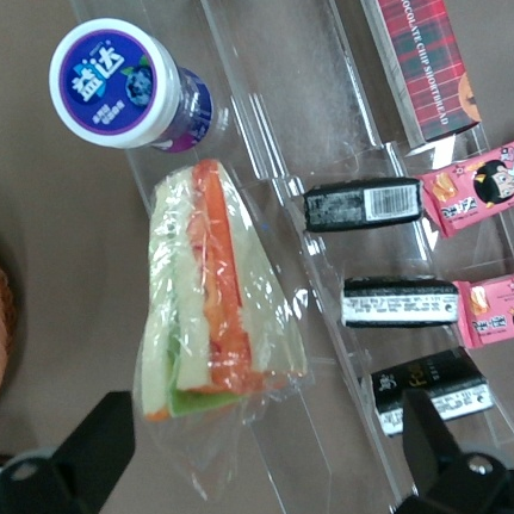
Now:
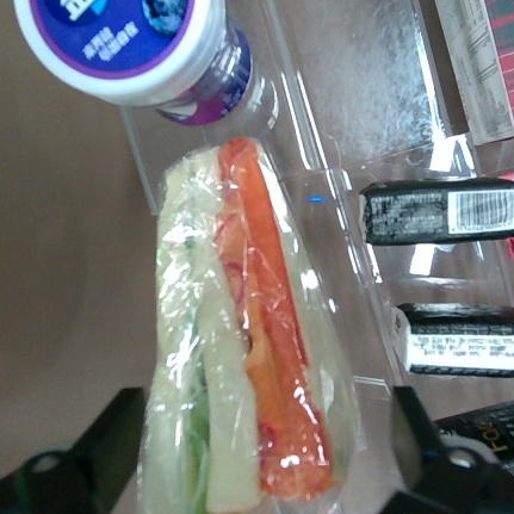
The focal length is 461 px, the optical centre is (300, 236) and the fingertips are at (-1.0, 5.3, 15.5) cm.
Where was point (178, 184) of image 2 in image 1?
[163, 195]
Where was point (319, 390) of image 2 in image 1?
[252, 324]
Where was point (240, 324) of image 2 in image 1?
[200, 284]
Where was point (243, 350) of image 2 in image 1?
[202, 299]
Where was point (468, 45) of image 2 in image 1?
[388, 74]
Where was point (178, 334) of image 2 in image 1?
[162, 293]
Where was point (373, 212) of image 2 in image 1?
[310, 208]
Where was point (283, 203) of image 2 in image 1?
[236, 204]
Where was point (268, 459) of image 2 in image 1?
[215, 361]
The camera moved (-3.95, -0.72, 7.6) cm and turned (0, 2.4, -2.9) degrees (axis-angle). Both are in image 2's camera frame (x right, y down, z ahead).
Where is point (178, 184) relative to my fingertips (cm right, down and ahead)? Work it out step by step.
Same point in image 1: (163, 195)
Lens distortion: small
Without the rotation = (163, 195) rotated by (0, -2.4, 2.9) degrees = (144, 187)
Shift in x = 144 - 178 = -34 px
Pixels from centre = 144 - 300 = -156 px
Depth = (focal length · move right - pixels from centre · move ahead) / shift = (461 · (-3.95) - (-156) · 7.6) / (-34) = (-1820.95 - (-1185.6)) / (-34) = -635.35 / (-34) = 18.7 cm
Right of the camera = (x - centre x) · depth / focal length = (178 - 300) · 18.7 / 461 = -4.9 cm
Down from the camera = (y - centre y) · depth / focal length = (184 - 236) · 18.7 / 461 = -2.1 cm
Offset = (right, down, depth) - fingertips = (-4.9, -2.1, 18.7) - (-1.0, 5.3, 15.5) = (-3.9, -7.4, 3.2) cm
Between the fingers? no
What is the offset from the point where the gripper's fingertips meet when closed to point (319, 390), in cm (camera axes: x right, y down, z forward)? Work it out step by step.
Same point in image 1: (252, 324)
Lens distortion: small
Without the rotation = (252, 324) rotated by (0, -2.4, 2.9) degrees = (228, 321)
Shift in x = 228 - 319 = -91 px
Pixels from centre = 228 - 300 = -72 px
Depth = (focal length · move right - pixels from centre · move ahead) / shift = (461 · (-3.95) - (-72) · 7.6) / (-91) = (-1820.95 - (-547.2)) / (-91) = -1273.75 / (-91) = 14.0 cm
Right of the camera = (x - centre x) · depth / focal length = (319 - 300) · 14.0 / 461 = 0.6 cm
Down from the camera = (y - centre y) · depth / focal length = (390 - 236) · 14.0 / 461 = 4.7 cm
Offset = (right, down, depth) - fingertips = (0.6, 4.7, 14.0) - (-1.0, 5.3, 15.5) = (1.6, -0.6, -1.5) cm
Between the fingers? yes
